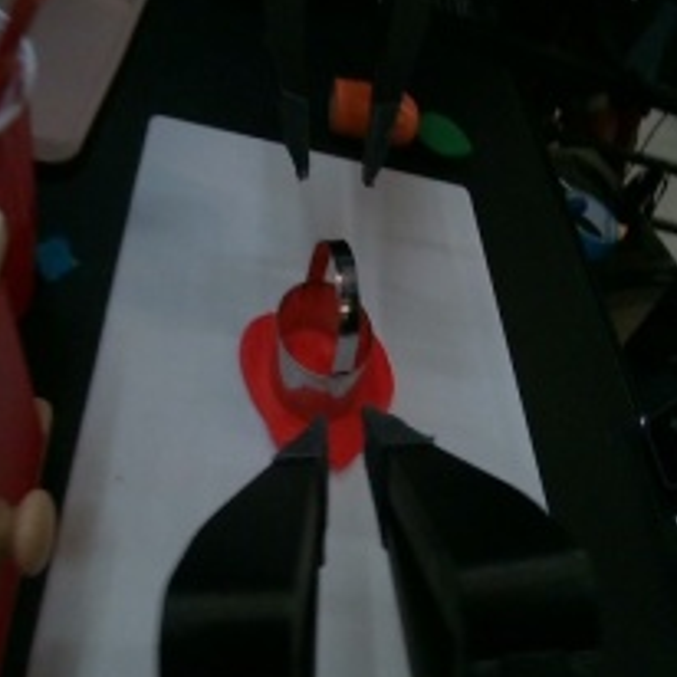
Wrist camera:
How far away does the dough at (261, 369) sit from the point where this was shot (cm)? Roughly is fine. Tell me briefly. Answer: The dough at (261, 369) sits 29 centimetres from the camera.
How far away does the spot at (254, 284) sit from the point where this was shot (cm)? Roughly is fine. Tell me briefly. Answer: The spot at (254, 284) sits 33 centimetres from the camera.
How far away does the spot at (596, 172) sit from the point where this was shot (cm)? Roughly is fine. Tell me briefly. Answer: The spot at (596, 172) sits 86 centimetres from the camera.
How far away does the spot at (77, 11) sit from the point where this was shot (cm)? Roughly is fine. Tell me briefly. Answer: The spot at (77, 11) sits 43 centimetres from the camera.
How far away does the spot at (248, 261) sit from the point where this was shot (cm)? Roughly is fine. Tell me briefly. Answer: The spot at (248, 261) sits 34 centimetres from the camera.
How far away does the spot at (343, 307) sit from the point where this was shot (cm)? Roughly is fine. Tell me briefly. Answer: The spot at (343, 307) sits 24 centimetres from the camera.
